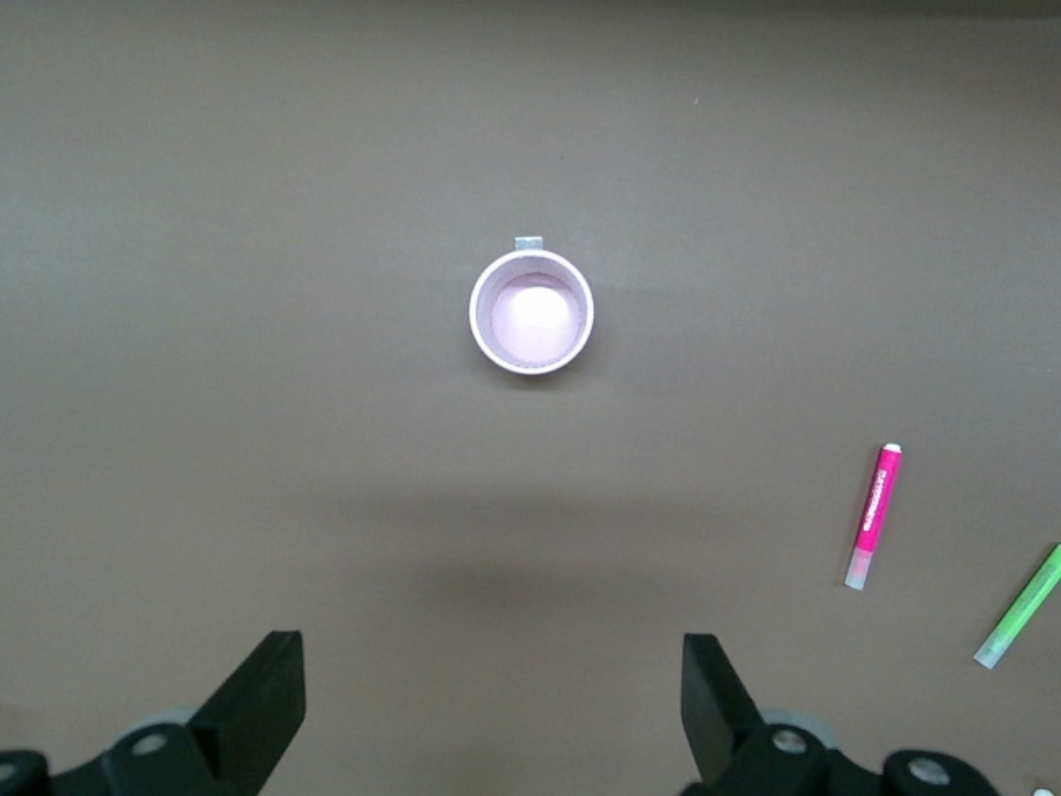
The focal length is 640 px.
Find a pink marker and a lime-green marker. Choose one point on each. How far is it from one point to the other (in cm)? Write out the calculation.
Pink marker: pixel (889, 460), depth ≈ 55.4 cm
Lime-green marker: pixel (1015, 614), depth ≈ 56.6 cm
Gap across the image ≈ 18.3 cm
Depth gap = 56.6 - 55.4 = 1.2 cm
Distance = sqrt(gap across the image^2 + depth gap^2) = sqrt(18.3^2 + 1.2^2) = 18.3 cm
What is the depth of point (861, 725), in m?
0.582
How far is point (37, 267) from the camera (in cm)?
55.8
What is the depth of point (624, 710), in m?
0.585
